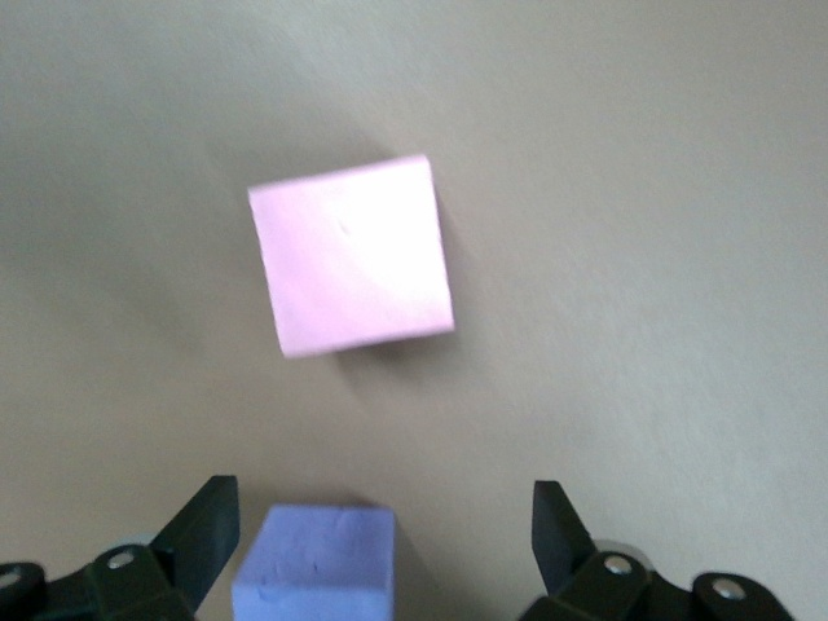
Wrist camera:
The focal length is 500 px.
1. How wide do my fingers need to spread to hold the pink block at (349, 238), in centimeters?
6.2 cm or so.
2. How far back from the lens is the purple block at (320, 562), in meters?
0.214 m.
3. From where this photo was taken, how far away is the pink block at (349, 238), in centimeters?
17.3 cm.
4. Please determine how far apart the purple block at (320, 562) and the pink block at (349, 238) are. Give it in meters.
approx 0.139 m
